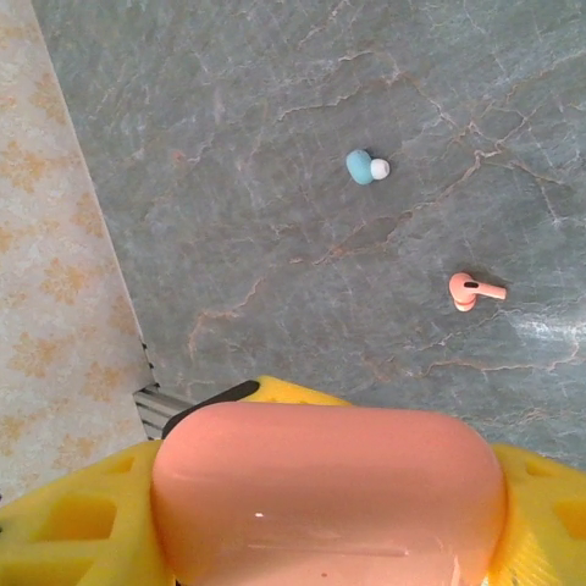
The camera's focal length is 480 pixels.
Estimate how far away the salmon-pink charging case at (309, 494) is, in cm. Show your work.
Actual size ≈ 5.2 cm
Edges: (153, 494), (504, 494)
Size in pixels = 504 - 153 = 351 px
Distance = focal length * actual size / size in pixels = 480 * 5.2 / 351 = 7.1 cm
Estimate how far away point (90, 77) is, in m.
0.46
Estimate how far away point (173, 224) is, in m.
0.46
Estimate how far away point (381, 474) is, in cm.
6.7
